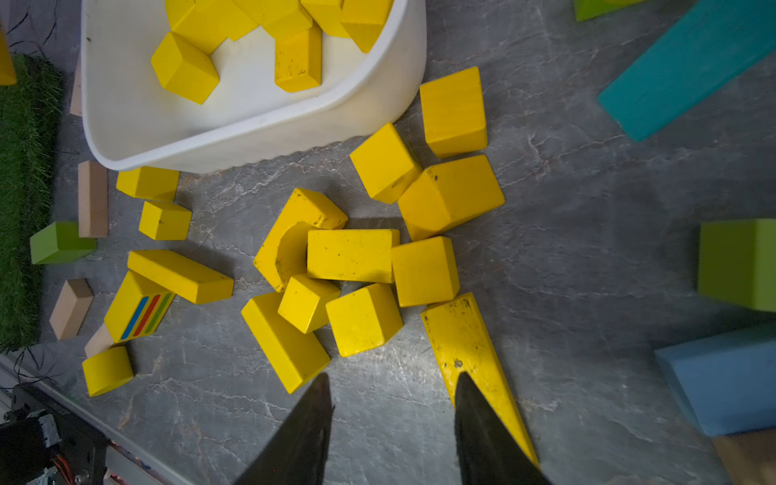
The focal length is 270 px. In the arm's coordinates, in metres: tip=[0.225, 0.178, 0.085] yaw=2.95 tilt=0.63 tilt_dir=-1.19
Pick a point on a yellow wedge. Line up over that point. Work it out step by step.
Yellow wedge: pixel (462, 336)
Going straight down, the gripper lands at: (430, 340)
Gap right in the picture ≈ 0.018 m
Gap up in the picture ≈ 0.003 m
Picture right, in the arm's axes = (cos(yaw), sin(yaw)) = (cos(2.95), sin(2.95)) = (-0.982, 0.190)
Picture up, in the arm's axes = (-sin(yaw), cos(yaw)) = (-0.190, -0.982)
Move = gap right × picture right + gap up × picture up = 0.018 × (-0.982, 0.190) + 0.003 × (-0.190, -0.982) = (-0.018, 0.000) m
Target = tip + move = (0.225, 0.178) + (-0.018, 0.000) = (0.207, 0.178) m
Length of the move = √((-0.018)² + 0.000²) = 0.018 m
Lined up before the move (within 0.02 m)? 0.018 < 0.02, so yes
